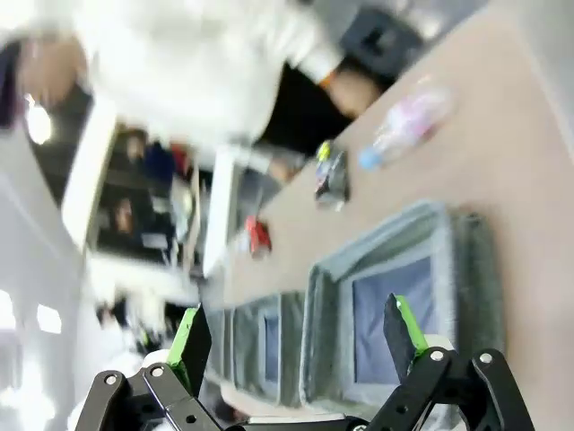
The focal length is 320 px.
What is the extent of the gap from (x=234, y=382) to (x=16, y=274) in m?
3.162

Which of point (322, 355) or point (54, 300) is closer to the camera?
point (322, 355)

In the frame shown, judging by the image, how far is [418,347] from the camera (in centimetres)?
10.2

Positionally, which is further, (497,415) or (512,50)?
(512,50)

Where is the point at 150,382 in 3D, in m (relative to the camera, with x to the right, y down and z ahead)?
(-0.042, 0.049, 0.088)

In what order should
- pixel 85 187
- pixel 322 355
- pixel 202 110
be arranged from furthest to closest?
pixel 85 187
pixel 202 110
pixel 322 355

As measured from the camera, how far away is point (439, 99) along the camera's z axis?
1.148 feet

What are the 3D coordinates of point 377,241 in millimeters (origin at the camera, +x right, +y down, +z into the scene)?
(109, 18, 380)

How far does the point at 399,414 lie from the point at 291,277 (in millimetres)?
661

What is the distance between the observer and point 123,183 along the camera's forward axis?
14.897 feet

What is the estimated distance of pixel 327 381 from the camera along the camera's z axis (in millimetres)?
467

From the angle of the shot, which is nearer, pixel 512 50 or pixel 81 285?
pixel 512 50

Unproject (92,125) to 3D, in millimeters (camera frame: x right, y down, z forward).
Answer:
(-2807, -1462, 4067)

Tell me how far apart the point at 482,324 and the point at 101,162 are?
505.5 centimetres

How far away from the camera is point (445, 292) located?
0.265 m

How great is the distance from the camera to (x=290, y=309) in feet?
1.894

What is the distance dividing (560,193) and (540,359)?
0.155 meters

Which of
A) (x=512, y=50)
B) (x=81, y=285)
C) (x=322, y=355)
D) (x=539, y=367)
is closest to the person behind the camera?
(x=539, y=367)

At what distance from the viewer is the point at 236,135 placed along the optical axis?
796mm

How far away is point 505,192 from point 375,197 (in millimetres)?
229

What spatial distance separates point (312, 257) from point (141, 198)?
4.630 m

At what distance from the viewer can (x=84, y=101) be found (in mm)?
3896

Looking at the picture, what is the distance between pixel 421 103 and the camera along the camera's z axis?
365 mm
